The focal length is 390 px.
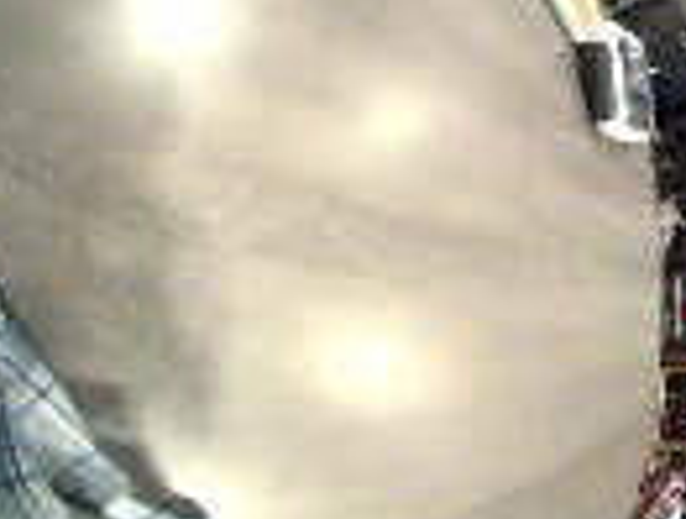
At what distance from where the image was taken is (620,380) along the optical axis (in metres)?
0.446

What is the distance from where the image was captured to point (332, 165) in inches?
8.54

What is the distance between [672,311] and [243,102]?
214.4 centimetres

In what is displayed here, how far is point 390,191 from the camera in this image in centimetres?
24.0

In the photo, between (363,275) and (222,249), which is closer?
(222,249)

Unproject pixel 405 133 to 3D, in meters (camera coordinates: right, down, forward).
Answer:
(0.040, -0.079, 0.244)

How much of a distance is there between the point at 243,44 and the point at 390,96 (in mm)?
101

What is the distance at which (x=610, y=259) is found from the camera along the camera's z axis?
0.423m

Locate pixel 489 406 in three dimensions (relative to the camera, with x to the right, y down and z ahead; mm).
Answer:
(104, 117, 299)

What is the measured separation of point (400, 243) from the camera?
0.808ft

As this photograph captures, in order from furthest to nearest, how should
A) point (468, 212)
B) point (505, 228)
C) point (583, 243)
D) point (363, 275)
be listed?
point (583, 243) → point (505, 228) → point (468, 212) → point (363, 275)

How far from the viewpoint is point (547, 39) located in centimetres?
35.6

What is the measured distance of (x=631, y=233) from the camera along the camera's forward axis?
470 mm

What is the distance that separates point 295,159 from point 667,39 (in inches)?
59.69

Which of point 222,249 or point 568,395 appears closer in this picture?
point 222,249

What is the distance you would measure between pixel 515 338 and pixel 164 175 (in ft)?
0.910

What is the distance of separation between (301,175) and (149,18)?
0.364 feet

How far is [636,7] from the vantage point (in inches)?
38.48

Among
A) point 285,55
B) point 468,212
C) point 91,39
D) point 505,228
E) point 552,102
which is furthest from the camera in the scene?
point 552,102

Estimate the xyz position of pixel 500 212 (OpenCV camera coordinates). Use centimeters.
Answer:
(12.2, -3.1, 30.0)

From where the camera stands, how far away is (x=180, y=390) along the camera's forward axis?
0.183 meters

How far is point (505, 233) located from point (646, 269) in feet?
1.223

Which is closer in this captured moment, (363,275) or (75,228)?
(75,228)
